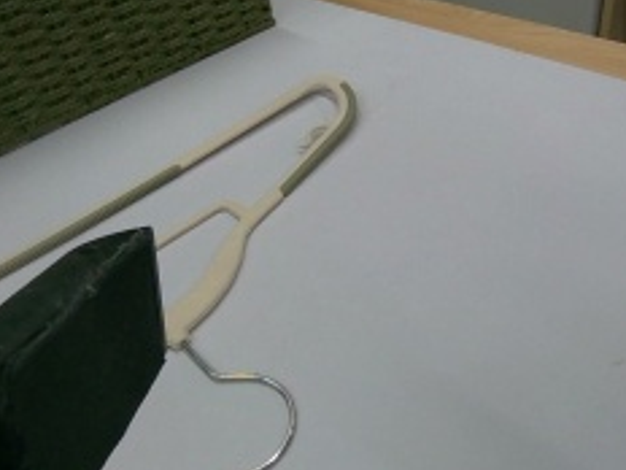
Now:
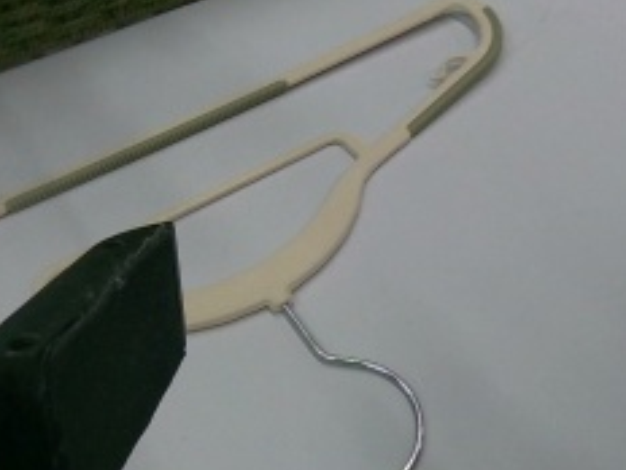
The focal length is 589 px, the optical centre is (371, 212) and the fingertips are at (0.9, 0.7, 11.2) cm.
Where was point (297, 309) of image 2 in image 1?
[193, 345]
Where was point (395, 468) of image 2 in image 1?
[274, 448]
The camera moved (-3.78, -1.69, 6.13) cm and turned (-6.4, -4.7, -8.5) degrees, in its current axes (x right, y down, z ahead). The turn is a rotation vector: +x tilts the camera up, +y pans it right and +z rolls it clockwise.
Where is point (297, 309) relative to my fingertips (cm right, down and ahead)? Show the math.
Same point in image 1: (193, 345)
Lens distortion: small
Without the rotation = (193, 345) rotated by (6.4, 4.7, 8.5) degrees = (235, 252)
Disparity in x = 235 - 297 = -62 px
Pixels from centre = 235 - 371 = -136 px
Depth = (focal length · move right - pixels from centre · move ahead) / disparity = (589 · (-3.78) - (-136) · 6.13) / (-62) = (-2226.42 - (-833.68)) / (-62) = -1392.74 / (-62) = 22.5 cm
Right of the camera = (x - centre x) · depth / focal length = (297 - 371) · 22.5 / 589 = -2.8 cm
Down from the camera = (y - centre y) · depth / focal length = (309 - 212) · 22.5 / 589 = 3.7 cm
Offset = (right, down, depth) - fingertips = (-2.8, 3.7, 22.5) - (0.9, 0.7, 11.2) = (-3.7, 3.0, 11.3) cm
If I closed now, would that point be between the fingertips? no
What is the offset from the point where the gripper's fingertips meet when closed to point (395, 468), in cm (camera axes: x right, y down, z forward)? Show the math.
Same point in image 1: (274, 448)
Lens distortion: small
Without the rotation = (274, 448) rotated by (6.4, 4.7, 8.5) degrees = (298, 360)
Disparity in y = 360 - 468 = -108 px
Pixels from centre = 360 - 212 = 148 px
Depth = (focal length · move down - pixels from centre · move ahead) / disparity = (589 · (-1.69) - 148 · 6.13) / (-108) = (-995.41 - 907.24) / (-108) = -1902.65 / (-108) = 17.6 cm
Right of the camera = (x - centre x) · depth / focal length = (395 - 371) · 17.6 / 589 = 0.7 cm
Down from the camera = (y - centre y) · depth / focal length = (468 - 212) · 17.6 / 589 = 7.6 cm
Offset = (right, down, depth) - fingertips = (0.7, 7.6, 17.6) - (0.9, 0.7, 11.2) = (-0.2, 6.9, 6.4) cm
If I closed now, would that point be between the fingertips? no
